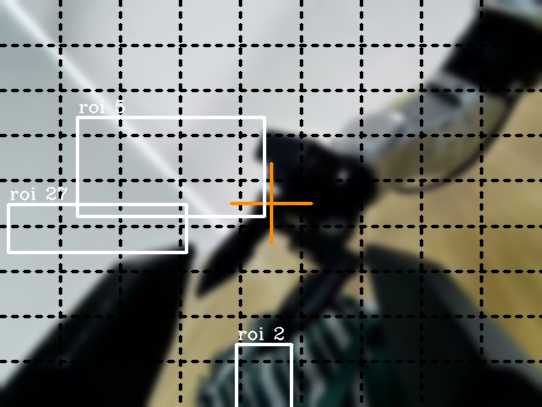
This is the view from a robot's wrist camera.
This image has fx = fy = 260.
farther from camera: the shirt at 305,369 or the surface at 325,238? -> shirt at 305,369
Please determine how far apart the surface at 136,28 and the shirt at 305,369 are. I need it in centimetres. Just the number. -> 92.2
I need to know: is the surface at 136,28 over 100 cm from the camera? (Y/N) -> N
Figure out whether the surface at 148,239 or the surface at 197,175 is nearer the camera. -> surface at 148,239
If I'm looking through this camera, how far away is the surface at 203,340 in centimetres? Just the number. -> 42.6
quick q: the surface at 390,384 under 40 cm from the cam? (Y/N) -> Y
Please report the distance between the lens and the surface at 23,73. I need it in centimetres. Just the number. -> 69.5
